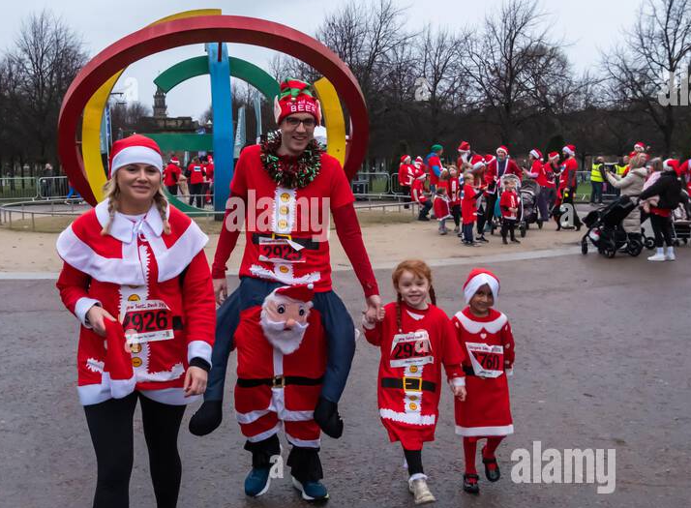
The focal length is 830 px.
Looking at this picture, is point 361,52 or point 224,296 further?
point 361,52

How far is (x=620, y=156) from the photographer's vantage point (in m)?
49.9

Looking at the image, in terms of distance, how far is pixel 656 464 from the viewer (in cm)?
507

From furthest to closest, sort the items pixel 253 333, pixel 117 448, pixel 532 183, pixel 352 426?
pixel 532 183 > pixel 352 426 > pixel 253 333 > pixel 117 448

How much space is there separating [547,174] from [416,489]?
19.4 m

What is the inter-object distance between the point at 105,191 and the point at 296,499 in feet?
6.65

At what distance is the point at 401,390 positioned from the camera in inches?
177

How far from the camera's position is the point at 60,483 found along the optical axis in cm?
460

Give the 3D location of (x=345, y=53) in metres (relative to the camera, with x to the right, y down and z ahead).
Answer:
(-0.06, -10.43, 43.33)

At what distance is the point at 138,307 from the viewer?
10.9ft

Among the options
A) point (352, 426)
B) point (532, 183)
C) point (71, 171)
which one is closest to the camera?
point (352, 426)

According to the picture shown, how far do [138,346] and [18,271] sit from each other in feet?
36.9

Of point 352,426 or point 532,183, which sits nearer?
point 352,426

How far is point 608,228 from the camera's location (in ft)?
52.3

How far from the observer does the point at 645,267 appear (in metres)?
14.4

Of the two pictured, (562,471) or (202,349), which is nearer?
(202,349)

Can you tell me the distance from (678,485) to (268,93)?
1802 cm

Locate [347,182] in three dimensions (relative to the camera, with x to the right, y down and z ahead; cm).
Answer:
(1, -40, 465)

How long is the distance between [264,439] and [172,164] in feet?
49.4

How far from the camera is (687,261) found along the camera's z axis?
15.2 m

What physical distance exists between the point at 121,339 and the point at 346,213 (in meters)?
1.62

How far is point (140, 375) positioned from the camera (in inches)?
129

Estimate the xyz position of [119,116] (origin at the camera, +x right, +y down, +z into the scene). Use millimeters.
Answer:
(-20240, -12318, 72816)
